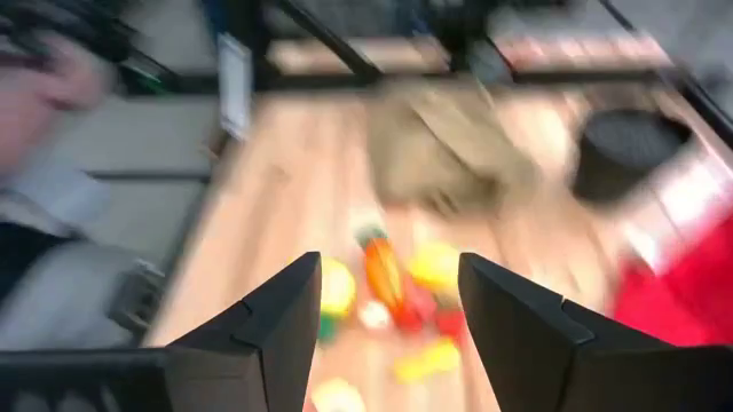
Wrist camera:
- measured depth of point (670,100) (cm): 59.6
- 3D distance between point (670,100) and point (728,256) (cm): 34.5
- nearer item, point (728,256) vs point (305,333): point (305,333)
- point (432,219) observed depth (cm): 46.7
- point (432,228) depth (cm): 45.9
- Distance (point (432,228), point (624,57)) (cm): 53.4
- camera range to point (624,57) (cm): 67.0
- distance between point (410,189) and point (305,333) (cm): 40.1
